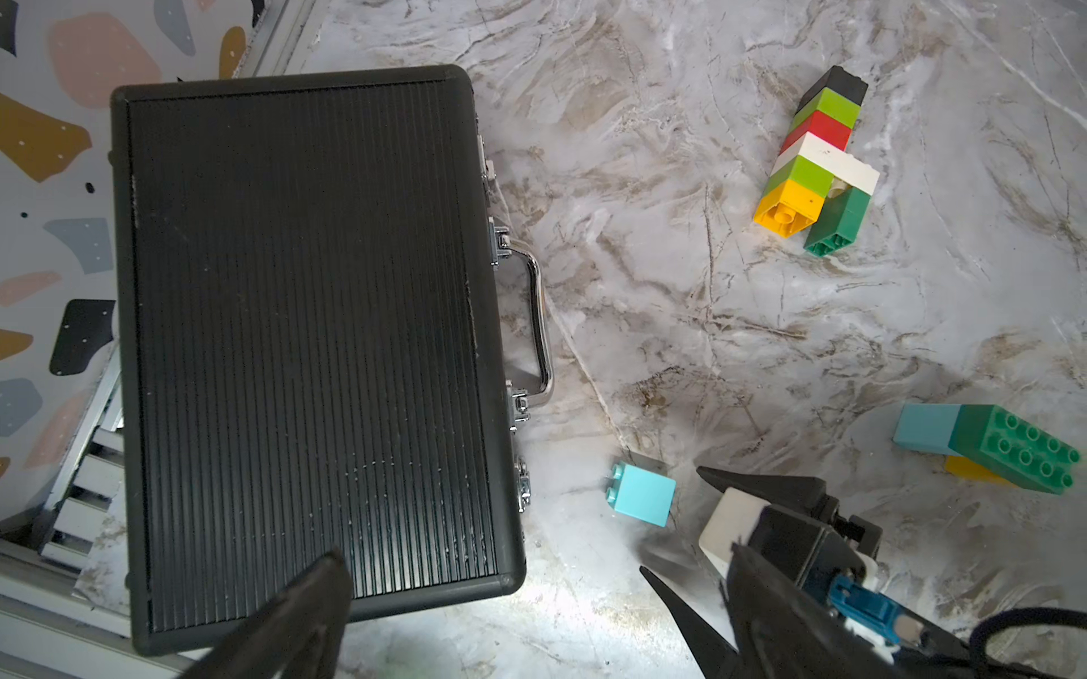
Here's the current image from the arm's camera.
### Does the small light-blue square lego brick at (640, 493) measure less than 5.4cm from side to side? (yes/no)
Yes

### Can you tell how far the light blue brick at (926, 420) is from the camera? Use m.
0.287

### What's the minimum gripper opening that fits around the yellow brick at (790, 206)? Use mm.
40

